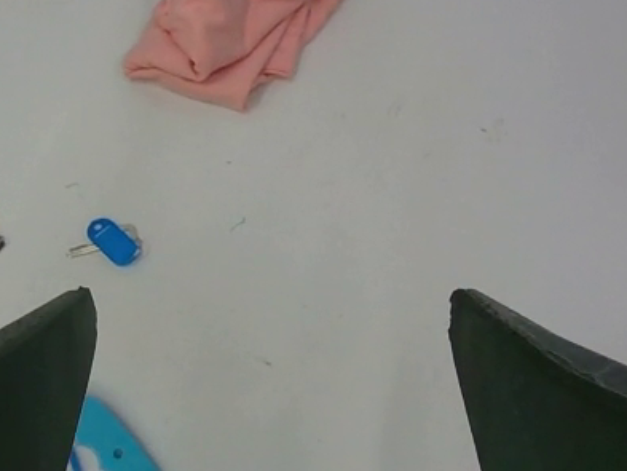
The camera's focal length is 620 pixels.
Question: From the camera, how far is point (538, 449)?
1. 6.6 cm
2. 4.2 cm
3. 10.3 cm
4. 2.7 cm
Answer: 3

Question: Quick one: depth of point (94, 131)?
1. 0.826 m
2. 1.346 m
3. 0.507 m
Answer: 3

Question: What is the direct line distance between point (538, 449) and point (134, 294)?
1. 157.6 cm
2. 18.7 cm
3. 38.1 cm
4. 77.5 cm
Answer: 3

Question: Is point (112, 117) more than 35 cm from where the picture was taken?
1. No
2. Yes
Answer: 2

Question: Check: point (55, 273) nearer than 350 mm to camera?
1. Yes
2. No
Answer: 2

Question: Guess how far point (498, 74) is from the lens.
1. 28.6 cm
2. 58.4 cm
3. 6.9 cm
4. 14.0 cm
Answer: 2

